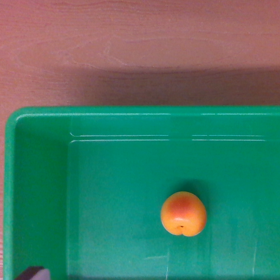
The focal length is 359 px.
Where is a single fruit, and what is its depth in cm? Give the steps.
Location: (183, 214)
Edge pixels: (160, 214), (206, 214)
Apparent size = 206 - 160 = 46 px
Real size ≈ 6.0 cm
Depth = focal length · real size / apparent size = 359 · 6.0 / 46 = 46.8 cm
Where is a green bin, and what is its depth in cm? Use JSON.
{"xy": [37, 191], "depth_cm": 44.9}
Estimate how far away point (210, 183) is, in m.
0.519
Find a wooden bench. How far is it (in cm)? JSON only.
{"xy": [155, 49], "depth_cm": 53.0}
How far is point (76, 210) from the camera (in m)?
0.525
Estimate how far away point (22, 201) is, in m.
0.418
